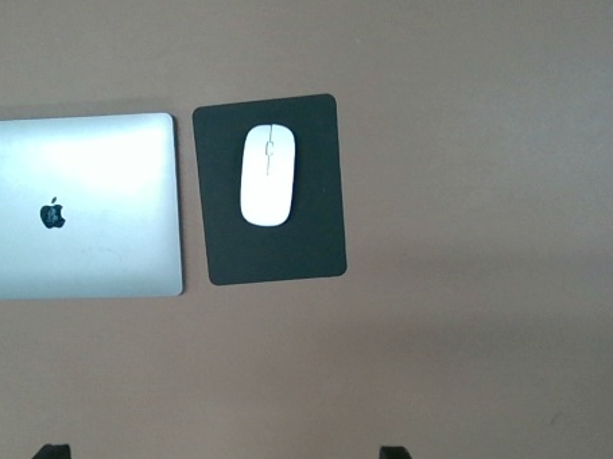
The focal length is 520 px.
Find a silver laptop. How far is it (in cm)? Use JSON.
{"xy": [54, 206], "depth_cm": 61.9}
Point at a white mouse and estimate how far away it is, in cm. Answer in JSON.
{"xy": [270, 146], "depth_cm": 58.0}
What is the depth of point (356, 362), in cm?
63.8
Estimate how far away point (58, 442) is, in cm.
67.4
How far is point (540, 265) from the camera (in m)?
0.607
